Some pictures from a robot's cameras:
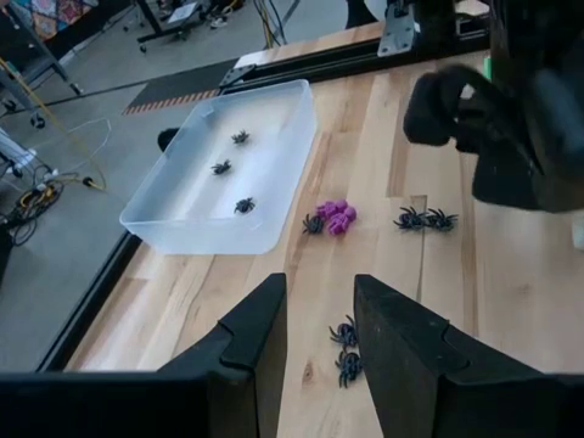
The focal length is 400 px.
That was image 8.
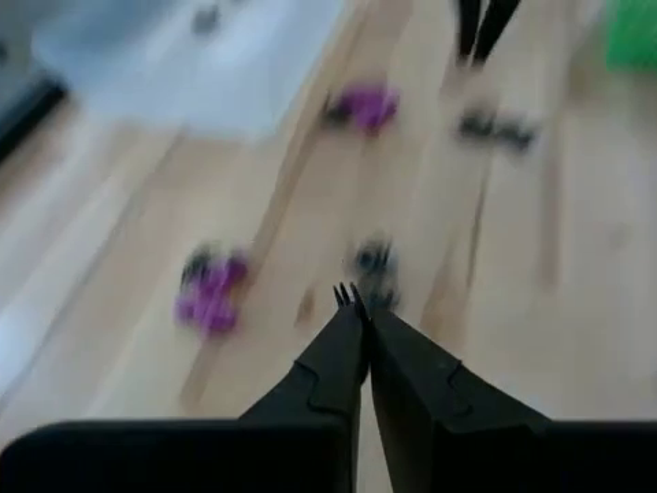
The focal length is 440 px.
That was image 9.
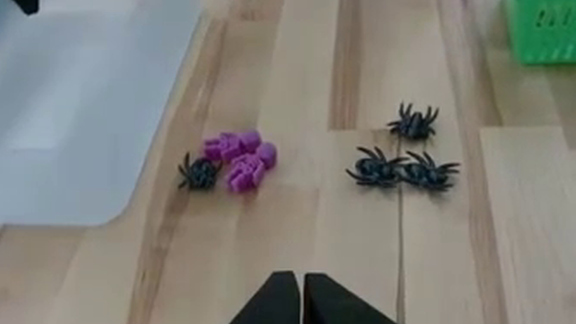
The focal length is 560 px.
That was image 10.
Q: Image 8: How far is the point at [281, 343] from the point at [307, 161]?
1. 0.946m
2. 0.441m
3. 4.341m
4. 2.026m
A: 2. 0.441m
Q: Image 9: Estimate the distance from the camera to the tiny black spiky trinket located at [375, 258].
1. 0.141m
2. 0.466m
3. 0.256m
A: 3. 0.256m
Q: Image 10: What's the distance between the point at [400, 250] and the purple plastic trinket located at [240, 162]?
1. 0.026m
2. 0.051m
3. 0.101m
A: 3. 0.101m
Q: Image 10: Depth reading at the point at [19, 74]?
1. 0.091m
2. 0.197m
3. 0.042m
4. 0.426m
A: 4. 0.426m
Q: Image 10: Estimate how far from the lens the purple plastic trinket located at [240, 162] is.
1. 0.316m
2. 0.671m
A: 1. 0.316m
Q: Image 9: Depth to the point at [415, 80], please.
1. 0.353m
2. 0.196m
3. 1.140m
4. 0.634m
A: 1. 0.353m
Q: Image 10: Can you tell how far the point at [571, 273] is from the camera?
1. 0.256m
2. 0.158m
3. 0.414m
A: 1. 0.256m
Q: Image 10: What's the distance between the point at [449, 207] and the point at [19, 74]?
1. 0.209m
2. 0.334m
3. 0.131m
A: 2. 0.334m
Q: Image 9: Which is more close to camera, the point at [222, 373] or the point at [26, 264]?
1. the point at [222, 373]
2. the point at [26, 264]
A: 1. the point at [222, 373]
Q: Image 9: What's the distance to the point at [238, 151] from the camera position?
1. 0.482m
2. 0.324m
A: 2. 0.324m
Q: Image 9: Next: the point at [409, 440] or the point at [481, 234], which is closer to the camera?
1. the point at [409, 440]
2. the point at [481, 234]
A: 1. the point at [409, 440]
